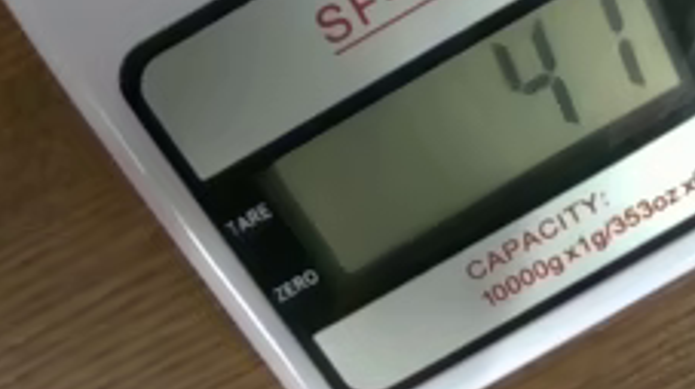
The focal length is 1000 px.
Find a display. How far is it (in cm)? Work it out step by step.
Location: (574, 65)
Opposite edges: (302, 222), (659, 20)
Apparent span = √((659 − 302)² + (222 − 20)²) = 410 px
True span ≈ 5.0 cm
Depth = focal length × true span / apparent span = 1000 × 5.0 / 410 = 12.2 cm
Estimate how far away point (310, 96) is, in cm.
11.6
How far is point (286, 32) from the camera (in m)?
0.11
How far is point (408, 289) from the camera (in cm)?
12.7
